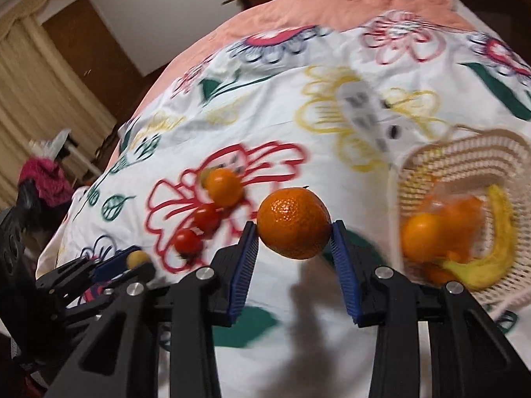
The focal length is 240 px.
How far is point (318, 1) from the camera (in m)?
0.680
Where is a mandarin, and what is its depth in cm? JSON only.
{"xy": [293, 223], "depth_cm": 11.4}
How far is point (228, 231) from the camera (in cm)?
20.8
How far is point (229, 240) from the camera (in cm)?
19.9
